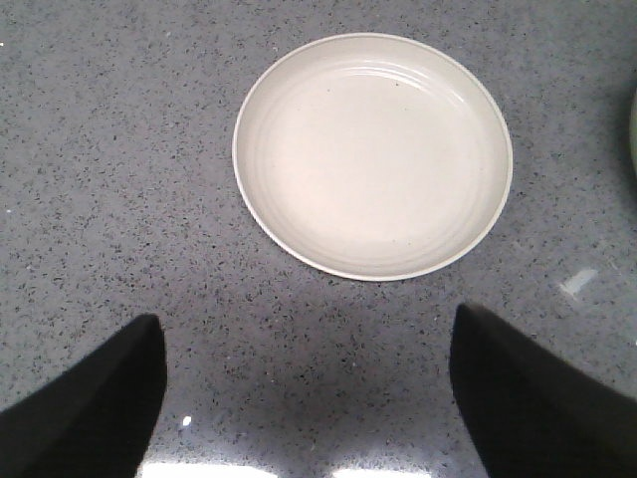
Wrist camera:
L/R offset to the white plate at 372,156 from the tips? [m] A rough figure will do. Count right as positive. 0.05
How far in the gripper's pointing direction does the white plate at 372,156 lie beyond the fingertips? [m] A rough figure will do. 0.26
